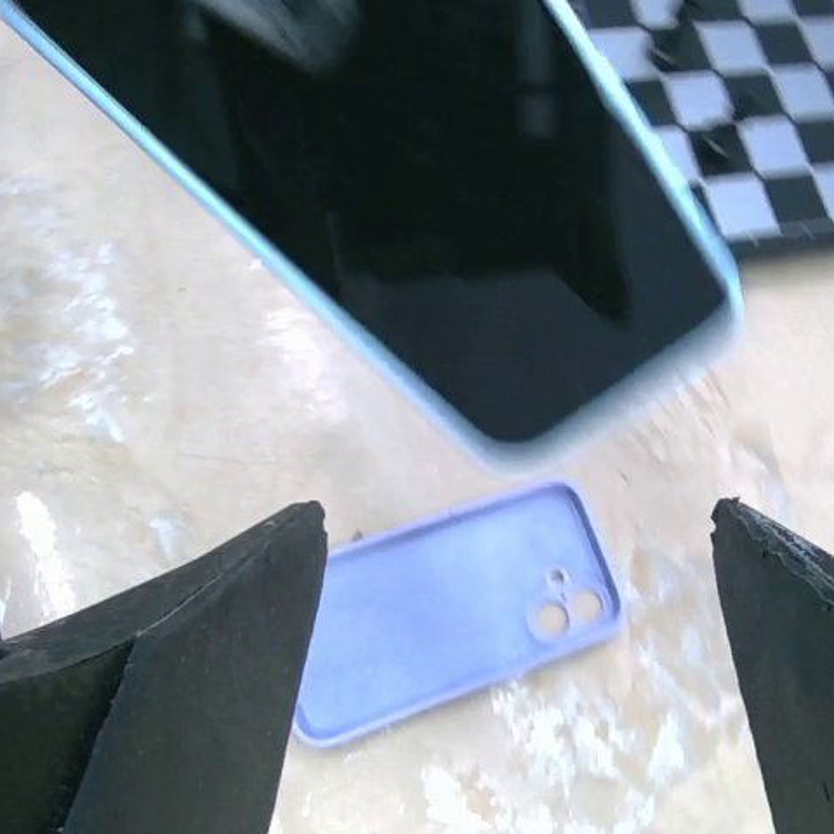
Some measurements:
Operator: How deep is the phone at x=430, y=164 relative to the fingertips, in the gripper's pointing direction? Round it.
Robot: about 6 centimeters
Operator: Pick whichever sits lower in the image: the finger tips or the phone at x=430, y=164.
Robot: the finger tips
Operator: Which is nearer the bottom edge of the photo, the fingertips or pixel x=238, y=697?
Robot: pixel x=238, y=697
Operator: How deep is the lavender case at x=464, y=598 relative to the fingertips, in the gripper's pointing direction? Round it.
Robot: about 9 centimeters
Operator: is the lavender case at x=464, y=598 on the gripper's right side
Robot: no
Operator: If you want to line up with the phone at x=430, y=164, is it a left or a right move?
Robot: left
